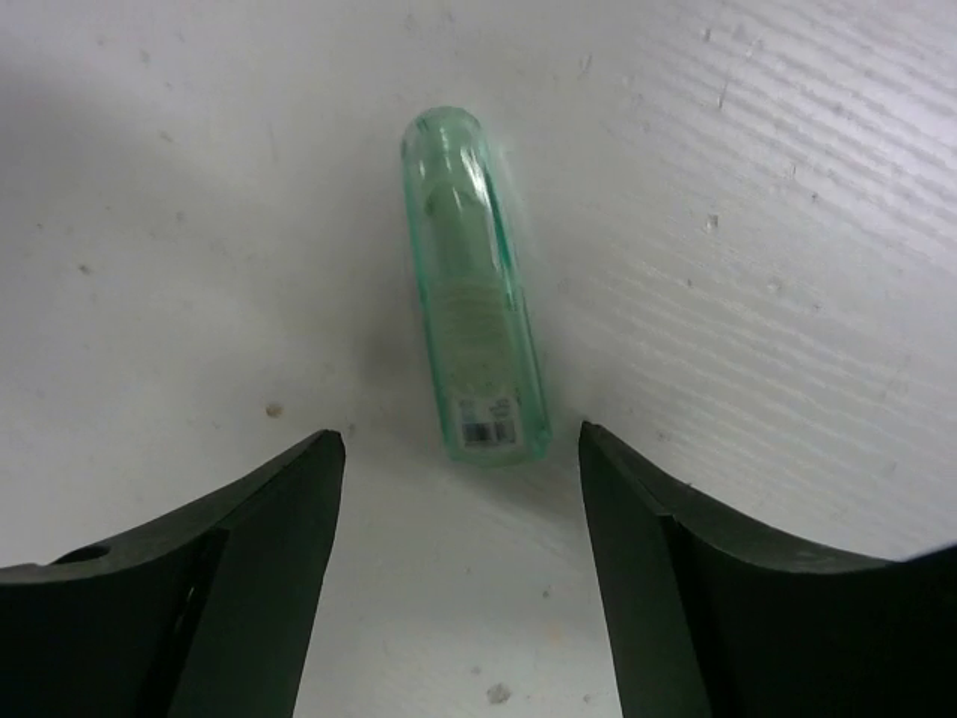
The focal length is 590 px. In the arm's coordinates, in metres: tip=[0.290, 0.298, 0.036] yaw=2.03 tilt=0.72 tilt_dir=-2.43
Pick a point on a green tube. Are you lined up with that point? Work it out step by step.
Green tube: pixel (489, 397)
Going straight down, the gripper lands at: (460, 439)
Error right in the image ≈ 0.008 m
Error up in the image ≈ 0.013 m
Image right, in the arm's axes = (cos(yaw), sin(yaw)) = (cos(2.03), sin(2.03)) = (-0.443, 0.896)
Image up, in the arm's axes = (-sin(yaw), cos(yaw)) = (-0.896, -0.443)
Move = error right × image right + error up × image up = 0.008 × (-0.443, 0.896) + 0.013 × (-0.896, -0.443) = (-0.015, 0.001) m
Target = tip + move = (0.290, 0.298) + (-0.015, 0.001) = (0.275, 0.299) m
Distance to move = √((-0.015)² + 0.001²) = 0.015 m
Lined up (within 0.02 m)? 0.015 < 0.02, so yes
